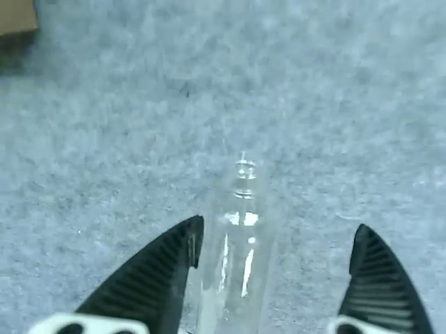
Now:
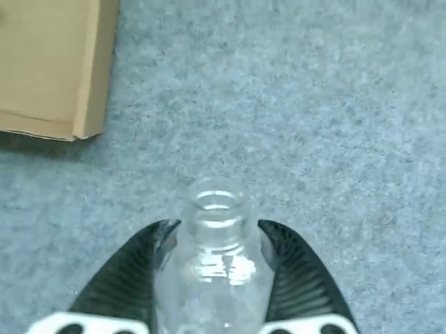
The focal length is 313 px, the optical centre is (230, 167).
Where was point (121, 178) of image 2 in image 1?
[87, 92]
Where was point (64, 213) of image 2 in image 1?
[33, 146]
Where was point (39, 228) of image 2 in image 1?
[12, 165]
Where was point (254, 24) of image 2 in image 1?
out of view
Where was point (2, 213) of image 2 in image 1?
out of view
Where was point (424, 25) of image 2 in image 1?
out of view
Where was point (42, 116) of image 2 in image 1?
out of view
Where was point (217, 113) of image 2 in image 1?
out of view
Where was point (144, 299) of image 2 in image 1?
on the gripper
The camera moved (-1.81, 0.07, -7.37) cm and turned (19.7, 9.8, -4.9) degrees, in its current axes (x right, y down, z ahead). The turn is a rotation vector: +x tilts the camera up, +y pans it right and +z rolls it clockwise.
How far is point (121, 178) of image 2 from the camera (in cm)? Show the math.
Same point in image 1: (87, 92)
Lens distortion: small
Corrected for the turn = (87, 92) rotated by (-19.7, -9.8, 4.9) degrees = (25, 184)
Parallax in x = 25 - 121 = -96 px
Pixels from centre = 25 - 230 = -205 px
Depth = (focal length · move right - pixels from centre · move ahead) / parallax = (313 · (-1.81) - (-205) · (-7.37)) / (-96) = (-566.53 - 1510.85) / (-96) = -2077.38 / (-96) = 21.6 cm
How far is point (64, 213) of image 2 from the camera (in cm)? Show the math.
Same point in image 1: (33, 146)
Lens distortion: small
Corrected for the turn = (33, 146) rotated by (-19.7, -9.8, 4.9) degrees = (-61, 238)
Parallax in x = -61 - 64 = -125 px
Pixels from centre = -61 - 230 = -291 px
Depth = (focal length · move right - pixels from centre · move ahead) / parallax = (313 · (-1.81) - (-291) · (-7.37)) / (-125) = (-566.53 - 2144.67) / (-125) = -2711.2 / (-125) = 21.7 cm
